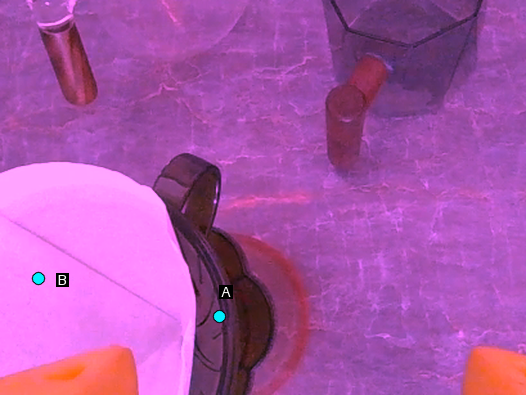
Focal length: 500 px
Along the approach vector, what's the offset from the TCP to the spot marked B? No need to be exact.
Roughly 58mm ahead of the tips.

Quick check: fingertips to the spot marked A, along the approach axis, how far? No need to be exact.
Around 59mm forward.

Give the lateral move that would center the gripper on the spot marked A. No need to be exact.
Maybe 26mm left.

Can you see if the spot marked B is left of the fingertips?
yes

